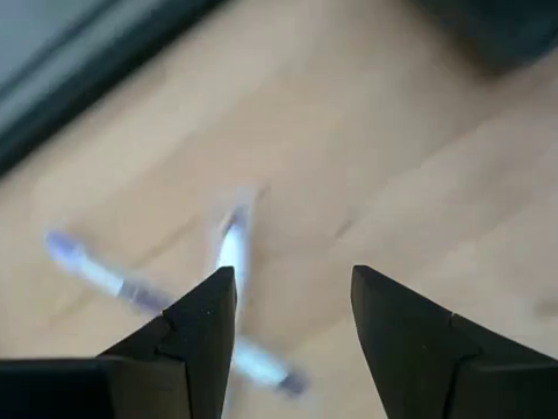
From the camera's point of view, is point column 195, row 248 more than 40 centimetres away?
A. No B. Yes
A.
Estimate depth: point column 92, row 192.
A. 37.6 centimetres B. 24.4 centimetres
B.
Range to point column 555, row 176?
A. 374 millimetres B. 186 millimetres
B.
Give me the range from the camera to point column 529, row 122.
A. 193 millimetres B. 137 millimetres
A.
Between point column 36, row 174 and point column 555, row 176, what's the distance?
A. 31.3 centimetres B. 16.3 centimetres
A.
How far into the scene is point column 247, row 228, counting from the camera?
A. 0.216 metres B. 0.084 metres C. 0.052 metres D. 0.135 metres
A.
